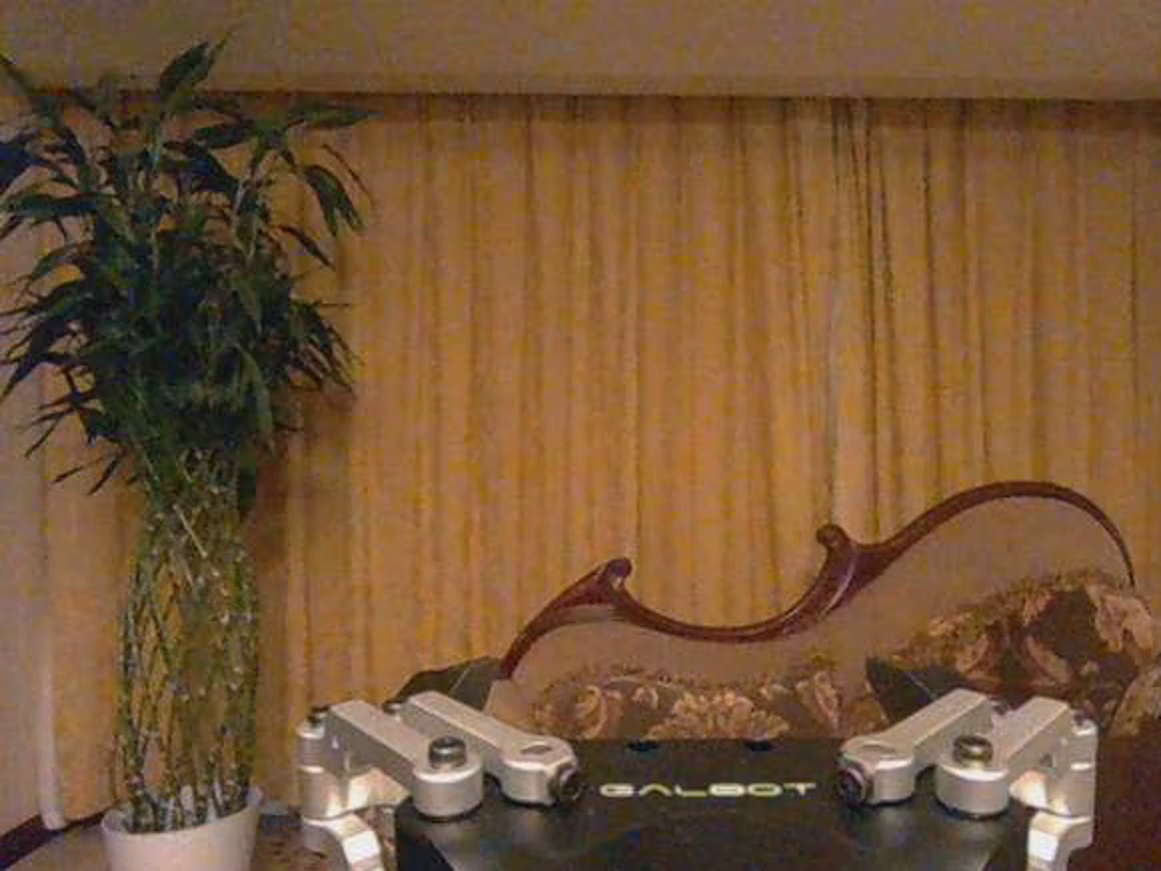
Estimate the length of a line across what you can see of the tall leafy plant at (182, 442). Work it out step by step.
Actual size ~ 173.1 cm
Edges: (182, 54), (182, 826)
Apparent size = 826 - 54 = 772 px
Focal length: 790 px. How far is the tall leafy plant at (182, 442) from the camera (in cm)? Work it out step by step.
Distance from the camera = focal length * actual size / apparent size = 790 * 173.1 / 772 = 177.1 cm
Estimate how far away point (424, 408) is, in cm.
251.2
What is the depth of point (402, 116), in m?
2.51
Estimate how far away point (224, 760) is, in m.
1.91
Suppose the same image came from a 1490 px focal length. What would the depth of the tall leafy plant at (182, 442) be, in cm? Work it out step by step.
Distance from the camera = focal length * actual size / apparent size = 1490 * 173.1 / 772 = 334.1 cm
